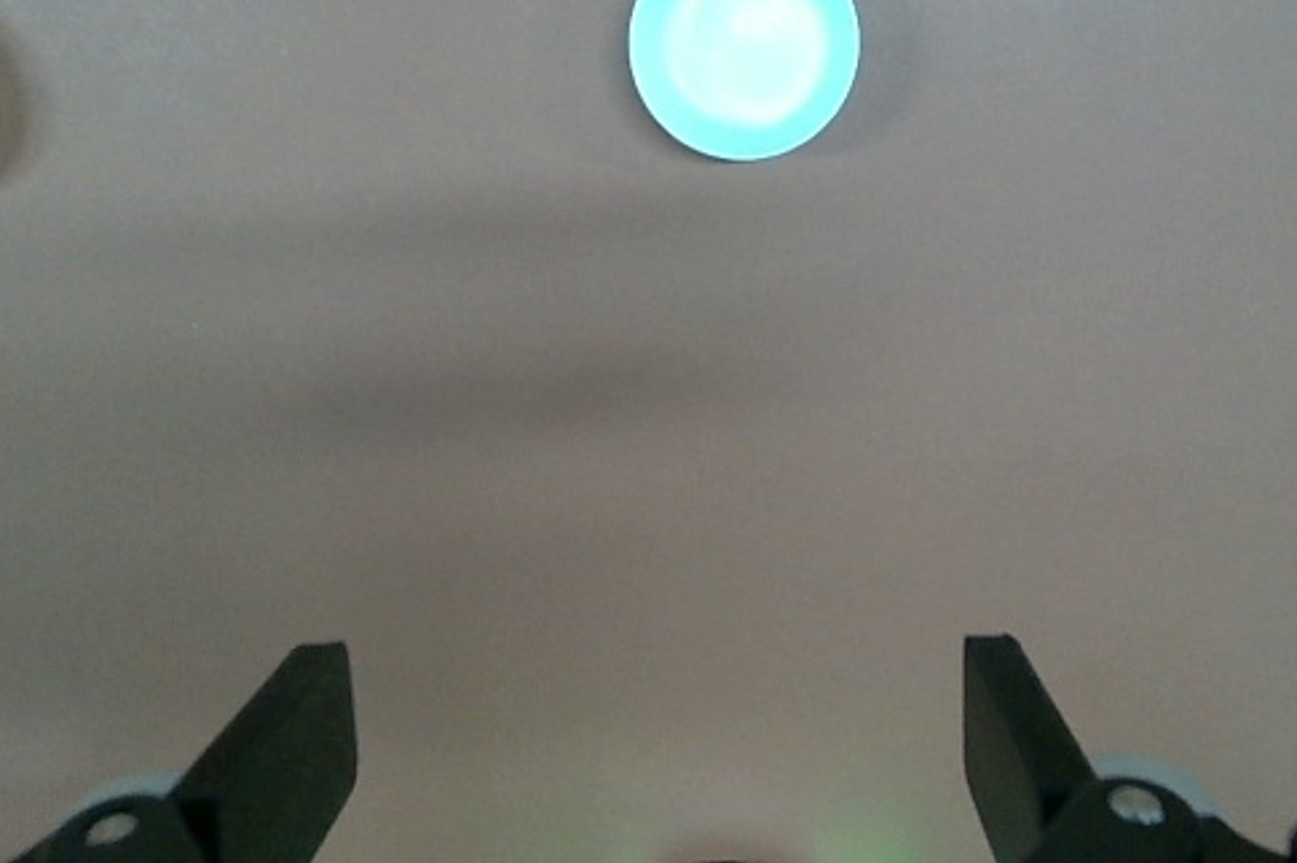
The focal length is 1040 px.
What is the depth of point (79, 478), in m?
0.655
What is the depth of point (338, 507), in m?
0.651
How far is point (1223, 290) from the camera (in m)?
0.599
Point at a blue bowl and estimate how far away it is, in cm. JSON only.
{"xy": [740, 17], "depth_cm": 57.4}
